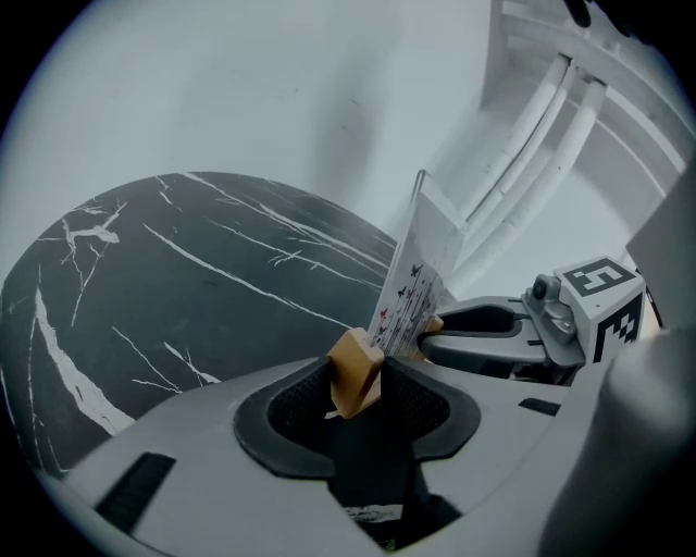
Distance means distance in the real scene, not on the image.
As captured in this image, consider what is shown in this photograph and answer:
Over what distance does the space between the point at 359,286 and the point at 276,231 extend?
146mm

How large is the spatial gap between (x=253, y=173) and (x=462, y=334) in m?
0.490

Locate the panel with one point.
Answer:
(415, 272)

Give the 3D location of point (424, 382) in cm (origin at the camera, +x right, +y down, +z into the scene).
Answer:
(3.6, 5.1, 6.8)

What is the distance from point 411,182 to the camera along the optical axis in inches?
26.62

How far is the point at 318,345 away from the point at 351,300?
0.255 ft

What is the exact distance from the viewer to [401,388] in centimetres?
8.3

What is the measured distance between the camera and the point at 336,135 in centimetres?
36.5

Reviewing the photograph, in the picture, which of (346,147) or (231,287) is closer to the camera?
(231,287)

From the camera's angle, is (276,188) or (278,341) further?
(276,188)

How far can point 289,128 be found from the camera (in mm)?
295

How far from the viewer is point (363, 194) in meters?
0.581

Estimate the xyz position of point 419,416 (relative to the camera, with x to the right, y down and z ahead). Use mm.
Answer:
(35, 71, 66)

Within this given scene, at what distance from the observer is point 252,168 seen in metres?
0.317

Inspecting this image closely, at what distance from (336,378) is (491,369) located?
110mm

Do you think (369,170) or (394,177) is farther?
(394,177)

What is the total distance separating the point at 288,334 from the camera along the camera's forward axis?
0.133 meters

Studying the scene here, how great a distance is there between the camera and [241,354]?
102 mm
